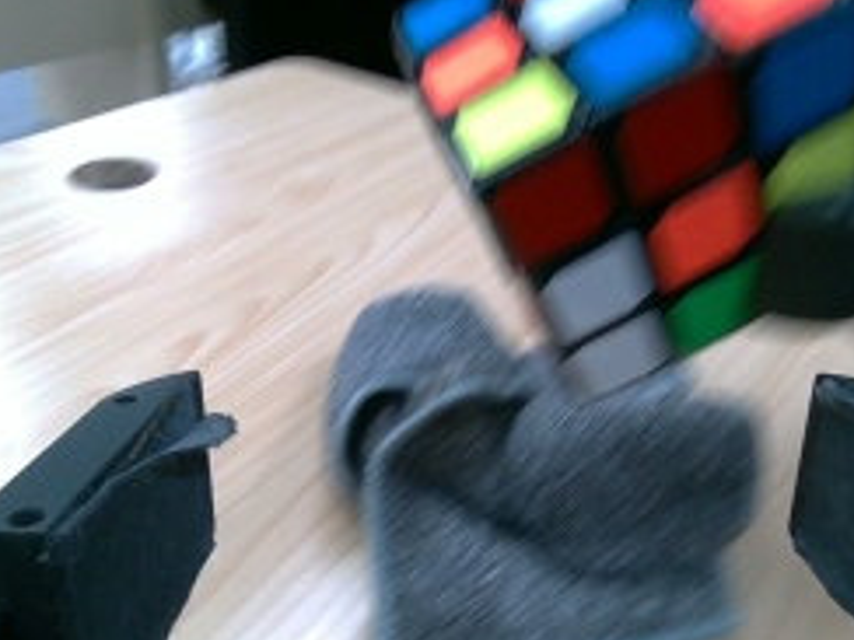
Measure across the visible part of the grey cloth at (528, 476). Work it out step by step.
Actual span ≈ 12.1 cm
Edges: (355, 500), (758, 446)
Span in the image = √((758 − 355)² + (500 − 446)²) = 407 px
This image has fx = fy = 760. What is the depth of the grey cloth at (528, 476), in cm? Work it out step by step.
Distance from the camera = focal length × actual span / span in the image = 760 × 12.1 / 407 = 22.6 cm
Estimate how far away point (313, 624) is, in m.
0.222
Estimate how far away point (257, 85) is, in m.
0.590
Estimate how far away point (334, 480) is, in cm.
26.7
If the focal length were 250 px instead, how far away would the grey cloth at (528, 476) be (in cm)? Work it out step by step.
Distance from the camera = focal length × actual span / span in the image = 250 × 12.1 / 407 = 7.4 cm
